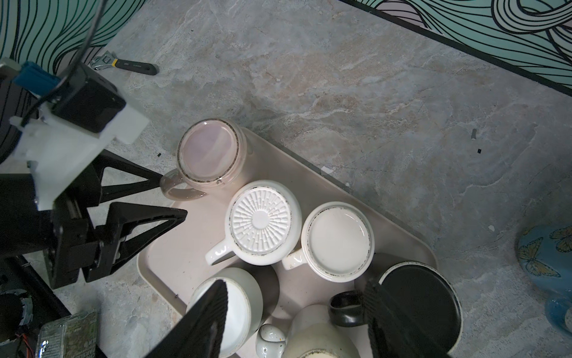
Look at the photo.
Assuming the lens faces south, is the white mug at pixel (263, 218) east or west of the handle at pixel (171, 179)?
west
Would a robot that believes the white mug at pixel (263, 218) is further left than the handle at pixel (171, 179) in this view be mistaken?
yes
